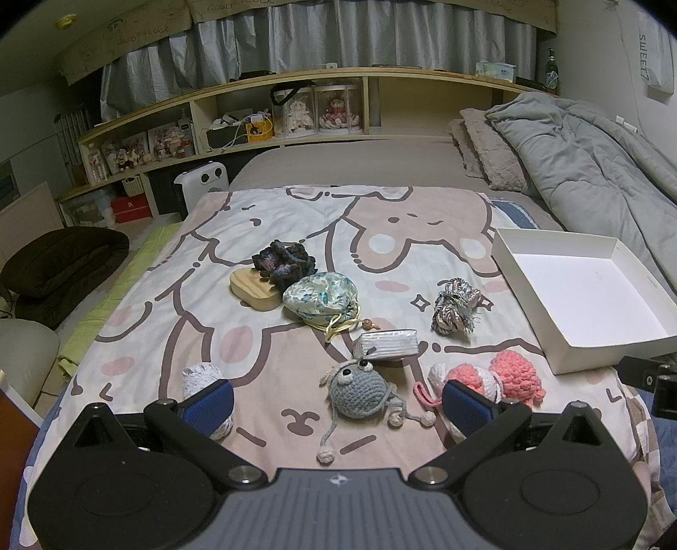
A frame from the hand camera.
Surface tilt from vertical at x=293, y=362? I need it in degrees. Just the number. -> 90
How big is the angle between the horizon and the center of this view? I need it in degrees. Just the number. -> 35
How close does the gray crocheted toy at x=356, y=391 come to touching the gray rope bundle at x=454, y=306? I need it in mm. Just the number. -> 114
